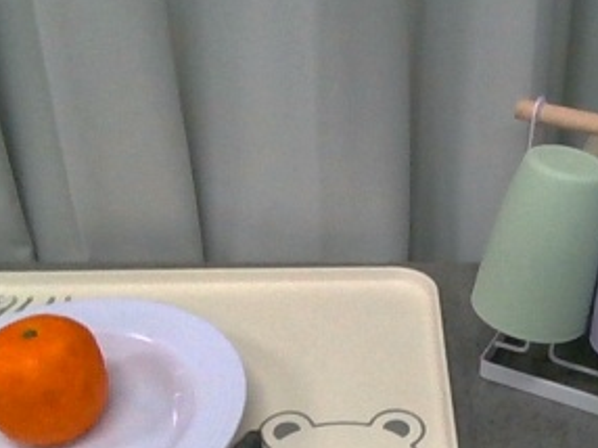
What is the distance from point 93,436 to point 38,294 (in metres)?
0.196

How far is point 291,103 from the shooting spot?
64.6cm

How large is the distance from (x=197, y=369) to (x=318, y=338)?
0.107 meters

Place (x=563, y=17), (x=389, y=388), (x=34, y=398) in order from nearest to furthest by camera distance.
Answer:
1. (x=34, y=398)
2. (x=389, y=388)
3. (x=563, y=17)

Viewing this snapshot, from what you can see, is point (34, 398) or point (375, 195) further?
point (375, 195)

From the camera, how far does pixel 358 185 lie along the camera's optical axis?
0.681m

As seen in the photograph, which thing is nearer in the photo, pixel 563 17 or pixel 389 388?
pixel 389 388

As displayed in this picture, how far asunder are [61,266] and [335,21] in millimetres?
320

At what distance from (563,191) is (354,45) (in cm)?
21.8

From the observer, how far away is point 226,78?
65.1 cm

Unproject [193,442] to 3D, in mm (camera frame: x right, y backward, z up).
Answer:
(-60, -490, -127)

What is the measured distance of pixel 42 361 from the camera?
19.65 inches

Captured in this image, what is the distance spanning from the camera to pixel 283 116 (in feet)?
2.141

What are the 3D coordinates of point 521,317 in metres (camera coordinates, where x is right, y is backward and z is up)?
(0.139, -0.506, -0.058)

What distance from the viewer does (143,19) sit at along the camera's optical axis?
625 millimetres

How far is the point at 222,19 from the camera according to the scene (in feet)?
2.063

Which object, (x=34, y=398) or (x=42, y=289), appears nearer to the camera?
(x=34, y=398)

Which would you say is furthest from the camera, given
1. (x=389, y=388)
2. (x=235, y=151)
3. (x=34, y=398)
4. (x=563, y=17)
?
(x=235, y=151)

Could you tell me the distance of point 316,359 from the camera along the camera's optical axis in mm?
598

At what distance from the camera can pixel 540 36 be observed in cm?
61.3

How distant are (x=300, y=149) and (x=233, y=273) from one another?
0.116 metres

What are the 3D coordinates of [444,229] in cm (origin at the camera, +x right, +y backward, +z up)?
(12.6, -71.4, -0.5)

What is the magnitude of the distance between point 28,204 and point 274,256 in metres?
0.211
